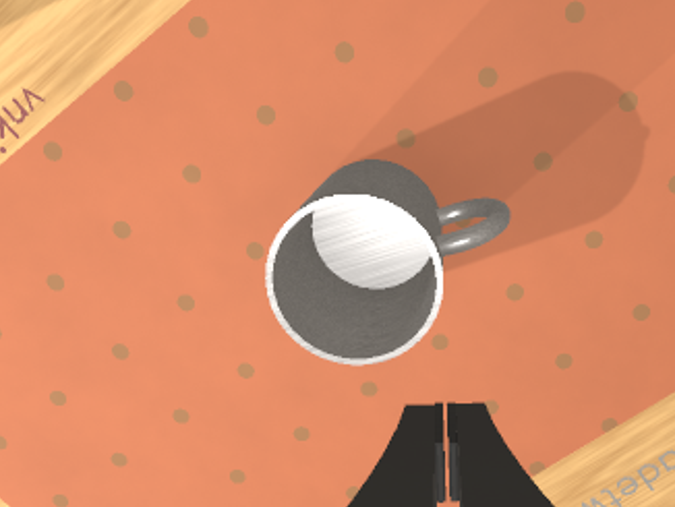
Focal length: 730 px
Q: What's the camera's distance to the point at 216,416 in millimetres?
A: 477 millimetres
Q: How far is the point at 201,290 to the mug @ 369,261 in millimetres?
A: 105 millimetres
Q: Work out how far the mug @ 369,261 is from the camera's viewpoint. In millimetres, please.
A: 433 millimetres
Q: At what distance from the camera does the point at 148,443 appear in millimetres?
A: 488 millimetres
Q: Let me check the distance from the point at 651,390 to the point at 19,201. In millimetres, please.
A: 398 millimetres
Q: Please tell me the depth of the point at 210,454 as seen from the camera. In millimetres, please.
A: 484 millimetres
